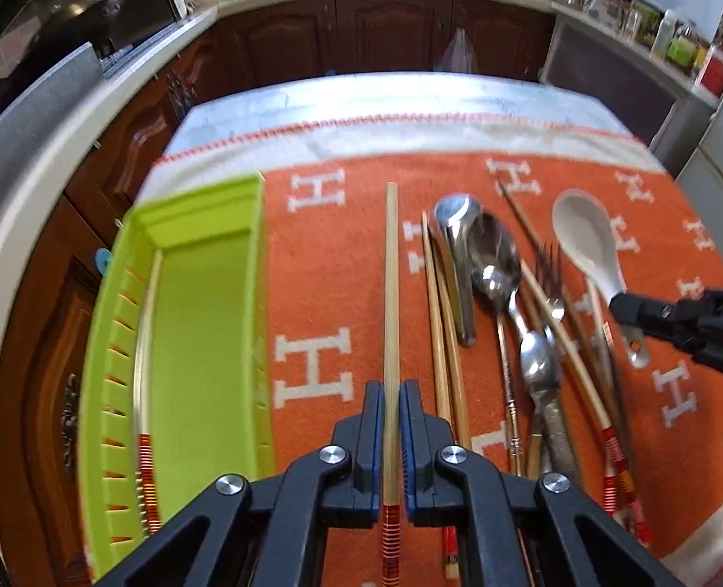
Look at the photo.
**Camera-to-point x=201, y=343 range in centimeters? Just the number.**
19.8

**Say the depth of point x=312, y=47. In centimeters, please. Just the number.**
81.6

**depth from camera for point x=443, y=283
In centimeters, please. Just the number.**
20.7

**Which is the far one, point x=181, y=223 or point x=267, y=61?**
point x=267, y=61

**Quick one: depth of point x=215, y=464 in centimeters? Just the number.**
16.0

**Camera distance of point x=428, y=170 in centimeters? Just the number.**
27.0

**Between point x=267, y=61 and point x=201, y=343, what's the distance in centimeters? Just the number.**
101.9

